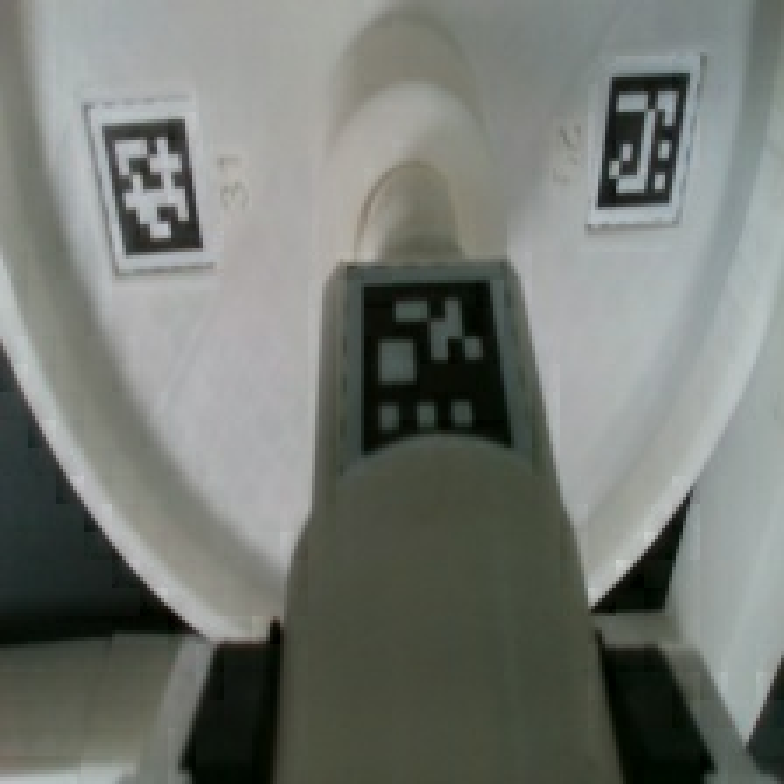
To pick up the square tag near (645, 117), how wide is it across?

0.025 m.

